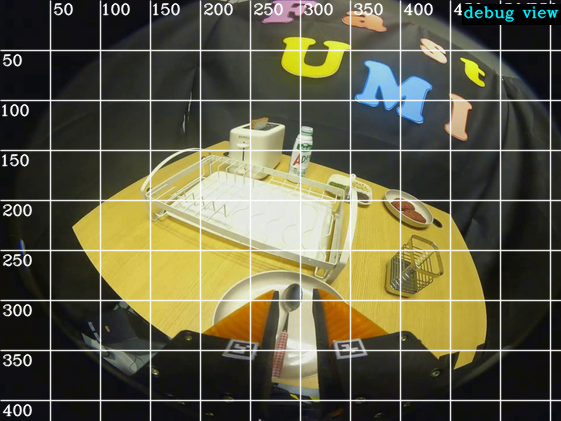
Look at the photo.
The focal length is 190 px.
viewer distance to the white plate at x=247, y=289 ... 25.2 cm
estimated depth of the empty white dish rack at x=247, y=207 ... 43.8 cm
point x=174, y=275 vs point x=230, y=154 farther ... Point x=230, y=154
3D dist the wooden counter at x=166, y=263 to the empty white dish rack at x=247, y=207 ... 22.9 cm
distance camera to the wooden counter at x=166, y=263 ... 29.0 cm
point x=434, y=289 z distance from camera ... 29.2 cm
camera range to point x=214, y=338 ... 6.6 cm
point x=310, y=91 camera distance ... 71.5 cm
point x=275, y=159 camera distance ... 61.2 cm
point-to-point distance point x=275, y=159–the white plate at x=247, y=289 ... 48.3 cm
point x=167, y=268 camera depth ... 28.3 cm
